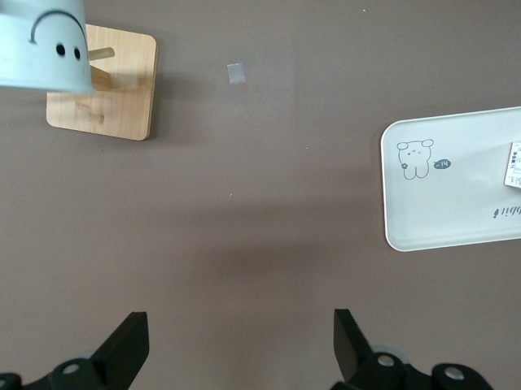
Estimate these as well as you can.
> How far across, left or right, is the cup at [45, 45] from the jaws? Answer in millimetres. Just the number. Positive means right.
-149
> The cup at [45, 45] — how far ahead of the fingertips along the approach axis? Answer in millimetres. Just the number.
79
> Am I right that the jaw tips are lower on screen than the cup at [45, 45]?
yes
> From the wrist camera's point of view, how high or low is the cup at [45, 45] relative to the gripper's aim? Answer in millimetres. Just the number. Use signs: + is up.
168
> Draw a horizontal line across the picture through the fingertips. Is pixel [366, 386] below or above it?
below
